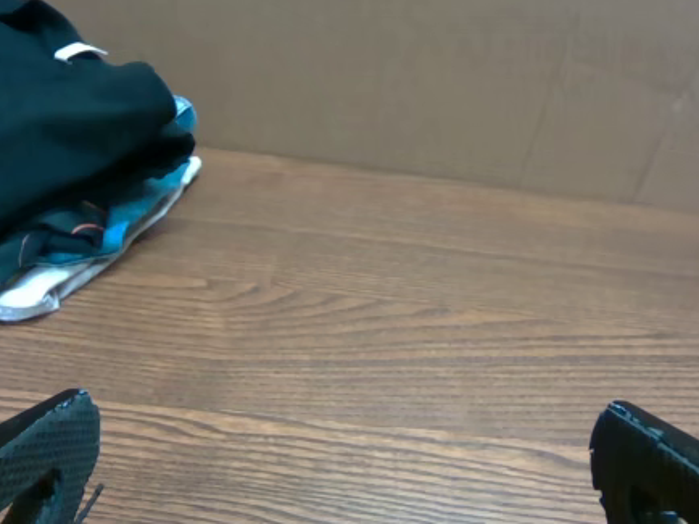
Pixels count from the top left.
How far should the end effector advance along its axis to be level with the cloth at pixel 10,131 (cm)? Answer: Approx. 23.1 centimetres
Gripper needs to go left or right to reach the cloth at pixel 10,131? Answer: Left
